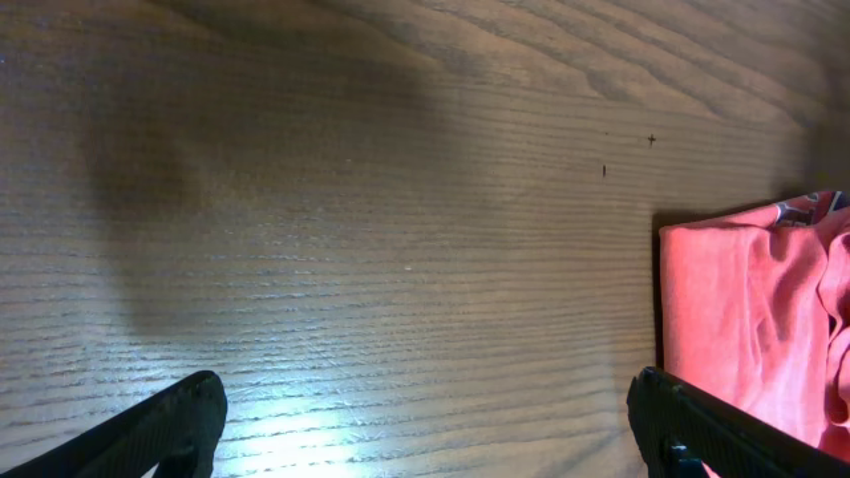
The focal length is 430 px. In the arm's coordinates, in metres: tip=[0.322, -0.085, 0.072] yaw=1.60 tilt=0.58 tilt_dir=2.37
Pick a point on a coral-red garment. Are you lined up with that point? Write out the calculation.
Coral-red garment: at (753, 263)
Spot straight below the gripper: (335, 311)
Offset right in the picture ≈ 0.241 m
Offset up in the picture ≈ 0.011 m
Picture right, in the arm's axes = (cos(yaw), sin(yaw)) = (cos(1.60), sin(1.60)) = (-0.029, 1.000)
Picture up, in the arm's axes = (-sin(yaw), cos(yaw)) = (-1.000, -0.029)
Move = offset right * picture right + offset up * picture up = 0.241 * (-0.029, 1.000) + 0.011 * (-1.000, -0.029) = (-0.018, 0.241) m
Goal = tip + move = (0.322, -0.085) + (-0.018, 0.241) = (0.304, 0.156) m
Distance to move = sqrt((-0.018)^2 + 0.241^2) = 0.242 m
Lined up (within 0.02 m)? 0.242 >= 0.02, so no
